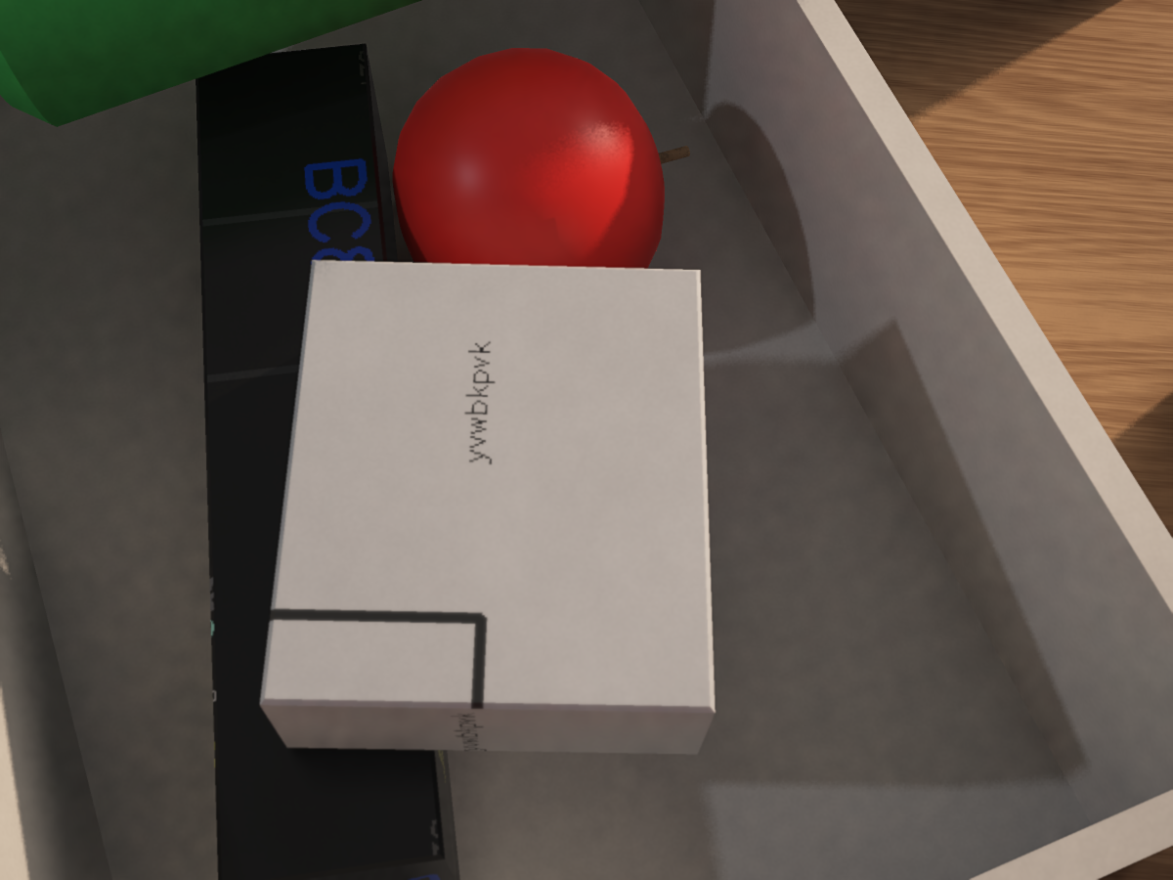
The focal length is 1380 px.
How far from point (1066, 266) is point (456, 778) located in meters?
0.193

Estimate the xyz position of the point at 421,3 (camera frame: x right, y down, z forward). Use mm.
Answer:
(-44, -117, 372)

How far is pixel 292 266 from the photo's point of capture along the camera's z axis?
0.933 ft

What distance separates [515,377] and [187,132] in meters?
0.157

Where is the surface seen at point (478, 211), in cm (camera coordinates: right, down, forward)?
(-2.2, -4.6, 27.9)

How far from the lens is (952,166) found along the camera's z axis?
35.5cm

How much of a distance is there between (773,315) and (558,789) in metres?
0.123

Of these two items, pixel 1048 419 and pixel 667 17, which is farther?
pixel 667 17

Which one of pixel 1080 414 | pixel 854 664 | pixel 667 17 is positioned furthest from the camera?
pixel 667 17

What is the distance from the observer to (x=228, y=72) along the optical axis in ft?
1.004

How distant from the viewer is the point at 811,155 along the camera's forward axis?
29.9 centimetres

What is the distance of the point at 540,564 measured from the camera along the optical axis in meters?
0.227

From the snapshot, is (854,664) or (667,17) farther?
(667,17)

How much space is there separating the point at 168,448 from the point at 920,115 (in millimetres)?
207

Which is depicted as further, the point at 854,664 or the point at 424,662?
the point at 854,664

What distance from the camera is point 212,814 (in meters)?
0.279

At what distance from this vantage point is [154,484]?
31.0 cm

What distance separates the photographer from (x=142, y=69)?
277mm

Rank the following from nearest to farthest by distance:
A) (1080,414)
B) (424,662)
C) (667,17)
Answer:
(424,662), (1080,414), (667,17)

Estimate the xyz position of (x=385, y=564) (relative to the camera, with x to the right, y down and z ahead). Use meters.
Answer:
(-0.033, 0.020, 0.226)

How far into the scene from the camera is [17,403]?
1.044 feet

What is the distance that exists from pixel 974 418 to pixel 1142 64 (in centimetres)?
15.9
